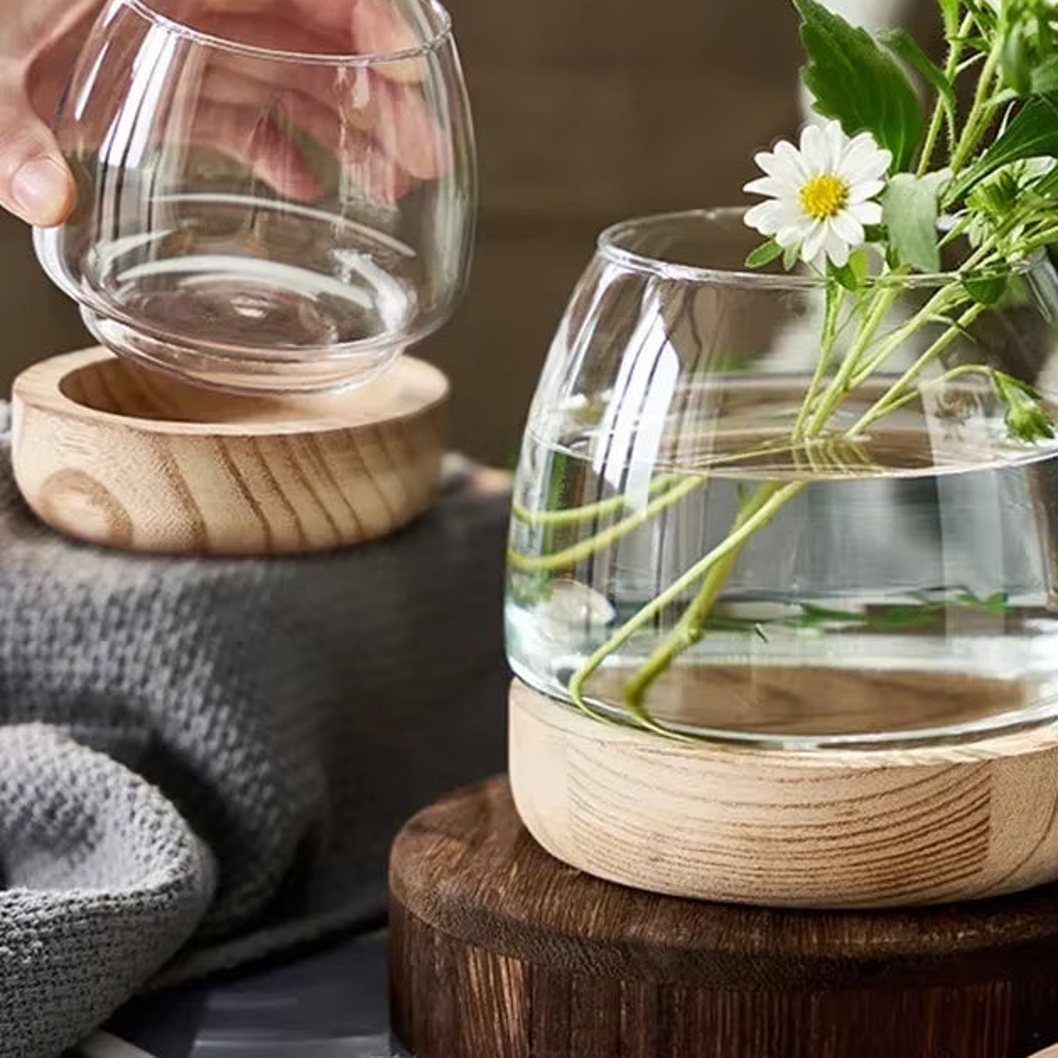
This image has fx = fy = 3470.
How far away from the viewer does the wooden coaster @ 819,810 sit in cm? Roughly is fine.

82 centimeters

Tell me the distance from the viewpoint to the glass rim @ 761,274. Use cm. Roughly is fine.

83 centimeters

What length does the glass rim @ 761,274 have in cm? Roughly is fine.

11 centimeters

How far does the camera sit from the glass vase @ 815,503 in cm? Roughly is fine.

81 centimeters

